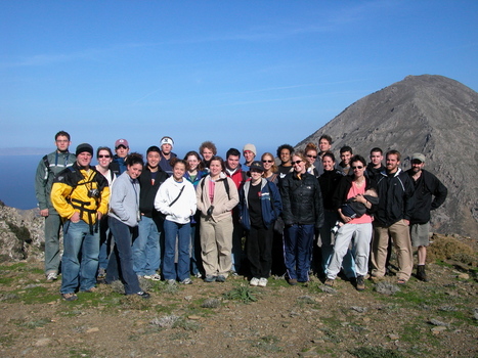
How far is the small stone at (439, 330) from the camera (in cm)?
546.9
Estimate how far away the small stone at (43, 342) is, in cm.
480.9
